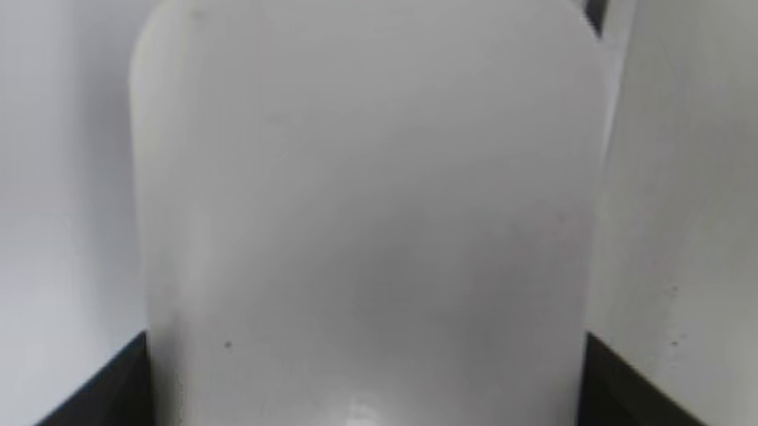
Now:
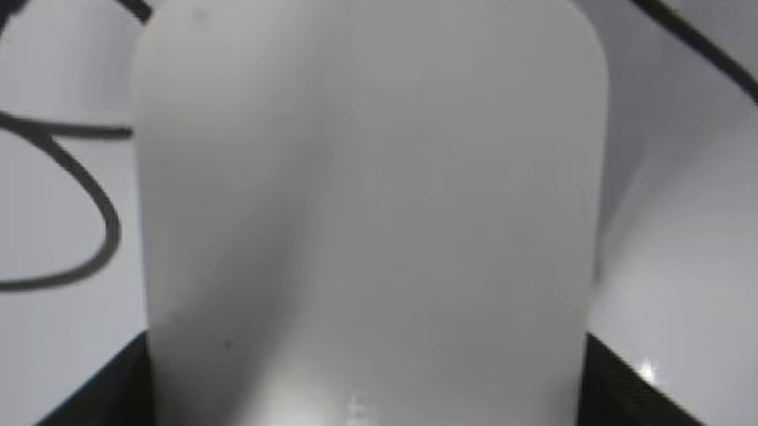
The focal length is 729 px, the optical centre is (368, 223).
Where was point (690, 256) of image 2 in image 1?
out of view
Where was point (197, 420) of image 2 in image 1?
moved
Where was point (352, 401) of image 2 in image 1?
moved
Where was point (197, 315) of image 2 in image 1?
moved
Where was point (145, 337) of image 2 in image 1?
on the gripper
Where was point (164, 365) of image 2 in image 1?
on the gripper
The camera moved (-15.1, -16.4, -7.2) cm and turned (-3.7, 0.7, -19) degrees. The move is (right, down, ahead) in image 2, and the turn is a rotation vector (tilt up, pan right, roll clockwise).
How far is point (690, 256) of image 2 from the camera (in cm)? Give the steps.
Same point in image 1: out of view, so can't triangulate
Depth by eye ≈ 15.1 cm
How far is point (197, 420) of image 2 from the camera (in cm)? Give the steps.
Same point in image 1: it moved, so can't triangulate
Depth by eye ≈ 10.3 cm
